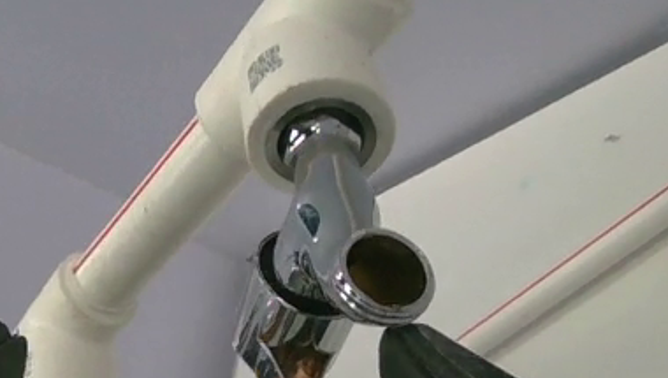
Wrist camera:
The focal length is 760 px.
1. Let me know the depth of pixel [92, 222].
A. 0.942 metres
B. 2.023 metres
A. 0.942 metres
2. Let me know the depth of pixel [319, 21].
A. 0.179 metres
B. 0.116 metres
A. 0.179 metres
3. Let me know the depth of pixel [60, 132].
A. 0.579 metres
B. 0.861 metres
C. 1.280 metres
B. 0.861 metres
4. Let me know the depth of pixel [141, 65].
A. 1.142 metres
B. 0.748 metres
B. 0.748 metres
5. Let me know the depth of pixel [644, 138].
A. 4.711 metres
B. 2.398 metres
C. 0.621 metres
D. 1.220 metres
C. 0.621 metres
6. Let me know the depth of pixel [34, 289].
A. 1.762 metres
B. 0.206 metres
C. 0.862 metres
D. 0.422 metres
C. 0.862 metres
